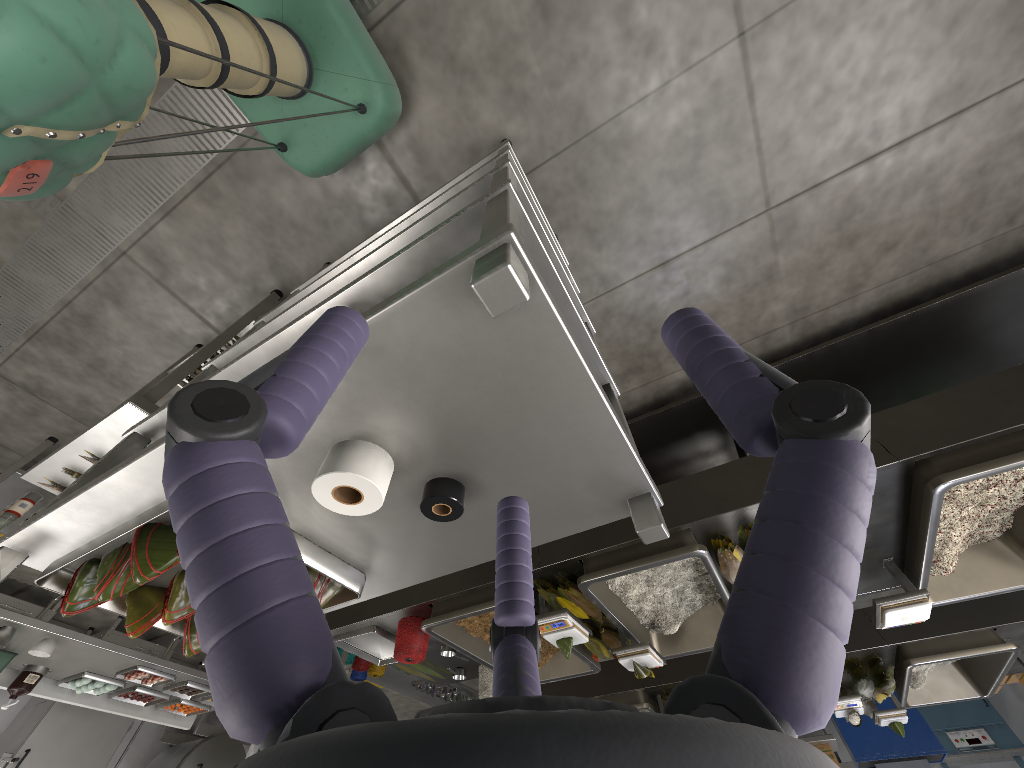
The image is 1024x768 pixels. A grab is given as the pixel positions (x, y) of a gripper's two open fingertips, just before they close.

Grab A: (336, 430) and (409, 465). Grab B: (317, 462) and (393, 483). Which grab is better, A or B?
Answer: B

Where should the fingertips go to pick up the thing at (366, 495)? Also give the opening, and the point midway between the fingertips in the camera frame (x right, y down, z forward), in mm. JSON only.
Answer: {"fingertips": [[317, 461], [393, 484]], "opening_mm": 90, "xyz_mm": [-186, 107, 447]}

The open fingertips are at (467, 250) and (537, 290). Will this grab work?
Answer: Yes

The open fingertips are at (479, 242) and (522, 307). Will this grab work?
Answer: Yes

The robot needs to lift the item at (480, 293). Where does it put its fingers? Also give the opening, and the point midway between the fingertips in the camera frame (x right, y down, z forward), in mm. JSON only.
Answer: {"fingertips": [[470, 293], [532, 259]], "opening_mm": 58, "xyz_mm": [-9, -88, 306]}

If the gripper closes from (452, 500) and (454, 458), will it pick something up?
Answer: No

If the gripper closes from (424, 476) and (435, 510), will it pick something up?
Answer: Yes

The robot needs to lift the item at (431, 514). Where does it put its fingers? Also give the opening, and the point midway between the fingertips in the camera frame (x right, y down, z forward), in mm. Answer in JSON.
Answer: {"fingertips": [[415, 489], [473, 496]], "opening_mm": 76, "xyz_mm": [-89, 144, 491]}

